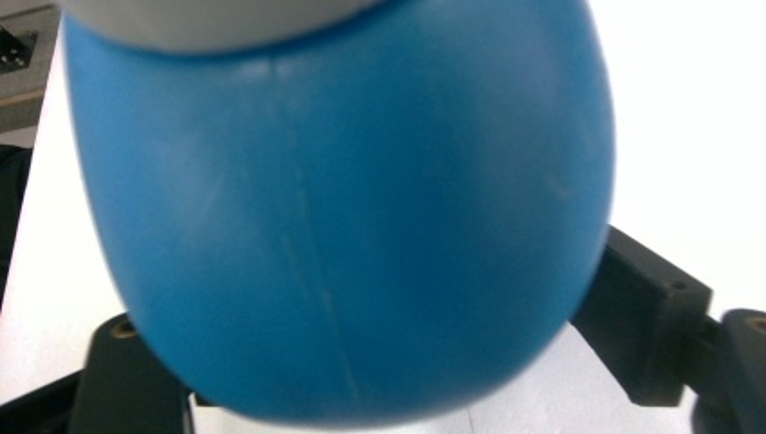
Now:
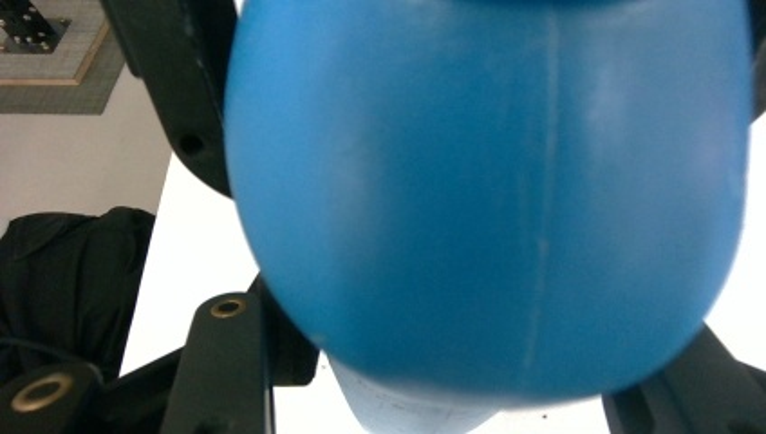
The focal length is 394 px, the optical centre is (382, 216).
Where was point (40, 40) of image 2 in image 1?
[15, 57]
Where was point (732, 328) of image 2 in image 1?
[614, 57]
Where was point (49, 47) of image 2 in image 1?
[24, 62]
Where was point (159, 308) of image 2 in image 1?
[49, 167]
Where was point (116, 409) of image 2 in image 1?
on the gripper
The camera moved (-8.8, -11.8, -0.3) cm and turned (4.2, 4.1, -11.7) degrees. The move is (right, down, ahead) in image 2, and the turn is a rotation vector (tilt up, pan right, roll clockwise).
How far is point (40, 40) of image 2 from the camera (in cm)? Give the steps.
Match in image 1: (15, 57)
Lens distortion: small
Without the rotation = (15, 57) rotated by (-4.2, -4.1, 11.7) degrees = (13, 4)
Disparity in y = 4 - 40 = -36 px
Pixels from centre = 4 - 216 = -212 px
Depth = (focal length · move down - pixels from centre · move ahead) / disparity = (394 · (-11.8) - (-212) · (-0.3)) / (-36) = (-4649.2 - 63.6) / (-36) = -4712.8 / (-36) = 130.9 cm
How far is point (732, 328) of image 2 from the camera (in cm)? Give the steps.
Match in image 1: (614, 57)
Lens distortion: small
Without the rotation = (614, 57) rotated by (-4.2, -4.1, 11.7) degrees = (596, 139)
Disparity in y = 139 - 328 = -189 px
Pixels from centre = 139 - 216 = -77 px
Depth = (focal length · move down - pixels from centre · move ahead) / disparity = (394 · (-11.8) - (-77) · (-0.3)) / (-189) = (-4649.2 - 23.1) / (-189) = -4672.3 / (-189) = 24.7 cm
